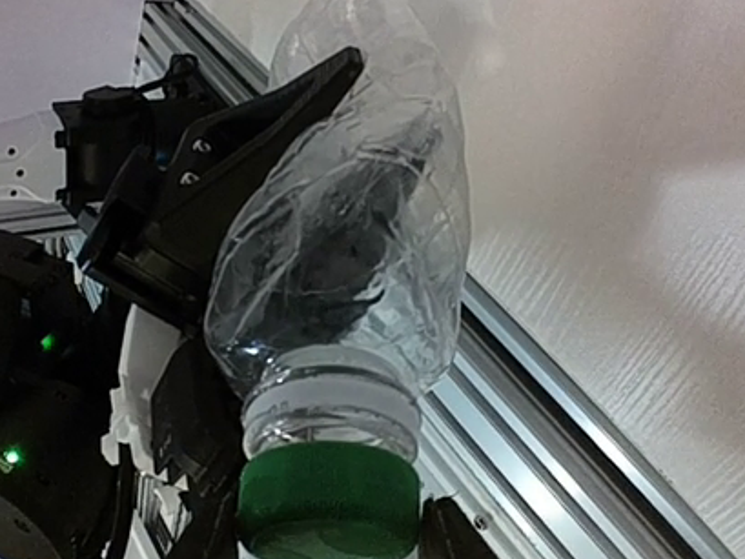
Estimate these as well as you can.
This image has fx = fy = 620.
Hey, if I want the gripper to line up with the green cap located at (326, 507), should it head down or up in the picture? up
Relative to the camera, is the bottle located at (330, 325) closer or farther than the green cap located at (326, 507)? farther
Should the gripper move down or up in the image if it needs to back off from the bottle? down
